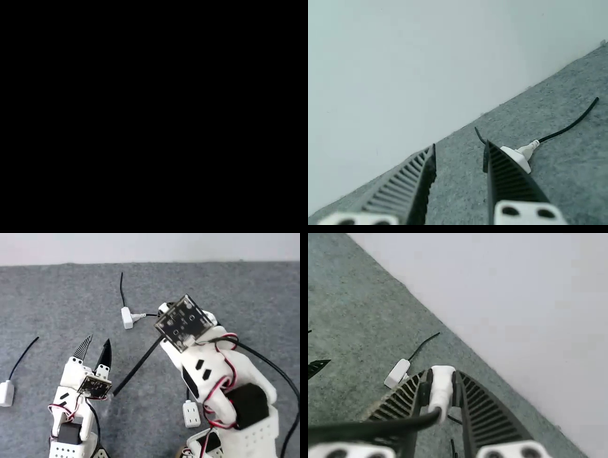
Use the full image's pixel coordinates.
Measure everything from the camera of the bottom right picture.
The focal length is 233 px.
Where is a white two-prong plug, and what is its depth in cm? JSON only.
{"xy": [441, 388], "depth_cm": 11.7}
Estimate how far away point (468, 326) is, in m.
0.537
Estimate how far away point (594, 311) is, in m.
0.404
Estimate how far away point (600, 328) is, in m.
0.410
